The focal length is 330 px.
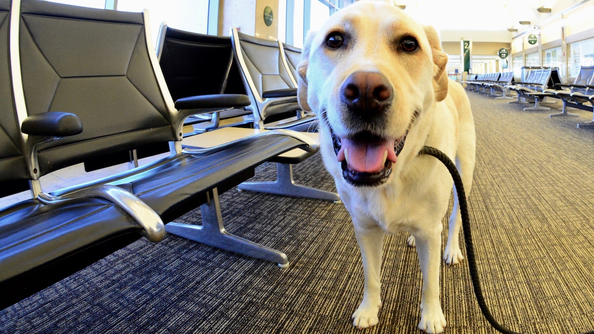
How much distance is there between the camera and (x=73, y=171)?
3.34 metres

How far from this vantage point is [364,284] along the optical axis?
1469 millimetres

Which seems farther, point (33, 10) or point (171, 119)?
point (171, 119)

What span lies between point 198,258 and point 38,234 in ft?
3.55

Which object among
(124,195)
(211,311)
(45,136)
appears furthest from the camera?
(211,311)

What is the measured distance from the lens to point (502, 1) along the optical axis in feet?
84.0

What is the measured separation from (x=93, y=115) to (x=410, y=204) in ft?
4.71

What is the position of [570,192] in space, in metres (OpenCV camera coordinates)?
(2.02, 0.19, 2.45)

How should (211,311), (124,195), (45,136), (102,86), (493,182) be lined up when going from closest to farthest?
(124,195) < (45,136) < (211,311) < (102,86) < (493,182)

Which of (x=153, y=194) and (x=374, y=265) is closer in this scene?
(x=153, y=194)

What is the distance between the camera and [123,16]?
1.79 meters

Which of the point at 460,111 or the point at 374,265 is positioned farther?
the point at 460,111

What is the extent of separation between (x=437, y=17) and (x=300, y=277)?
104 feet

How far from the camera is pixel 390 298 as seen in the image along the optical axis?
4.55 ft

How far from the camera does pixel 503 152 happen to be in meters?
3.80

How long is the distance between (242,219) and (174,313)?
0.91 meters

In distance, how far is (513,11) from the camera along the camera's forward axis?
2511 centimetres

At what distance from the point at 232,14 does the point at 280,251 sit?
6.91 m

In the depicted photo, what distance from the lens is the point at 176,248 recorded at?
1876 millimetres

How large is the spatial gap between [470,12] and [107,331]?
109 ft

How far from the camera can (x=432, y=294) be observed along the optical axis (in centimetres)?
121

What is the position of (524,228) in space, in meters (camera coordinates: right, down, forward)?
(1.33, 0.36, 1.94)

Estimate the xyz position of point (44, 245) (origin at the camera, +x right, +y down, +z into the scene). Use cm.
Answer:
(-53, 16, 69)
